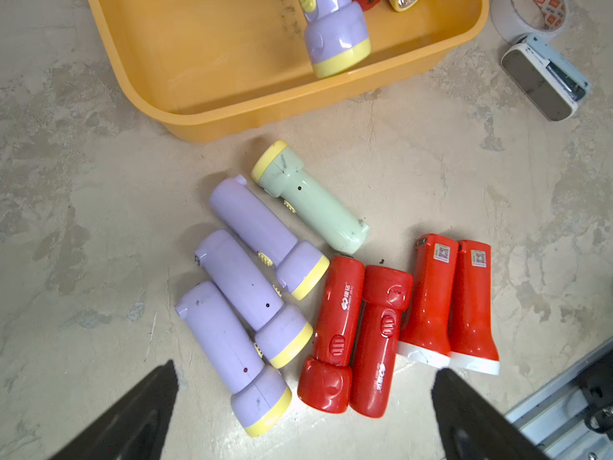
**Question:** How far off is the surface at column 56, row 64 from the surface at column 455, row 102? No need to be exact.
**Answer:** Around 43 cm.

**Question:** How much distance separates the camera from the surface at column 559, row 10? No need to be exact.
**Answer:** About 36 cm.

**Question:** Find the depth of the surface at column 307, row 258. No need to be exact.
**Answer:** The depth is 24 cm.

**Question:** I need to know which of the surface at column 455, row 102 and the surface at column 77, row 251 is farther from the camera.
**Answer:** The more distant is the surface at column 455, row 102.

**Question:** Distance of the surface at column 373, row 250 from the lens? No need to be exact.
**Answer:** Somewhere near 29 cm.

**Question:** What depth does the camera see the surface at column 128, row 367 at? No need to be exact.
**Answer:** Roughly 24 cm from the viewpoint.

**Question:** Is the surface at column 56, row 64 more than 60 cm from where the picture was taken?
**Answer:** Nope

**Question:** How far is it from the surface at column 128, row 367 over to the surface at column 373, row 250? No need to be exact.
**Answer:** Close to 25 cm.

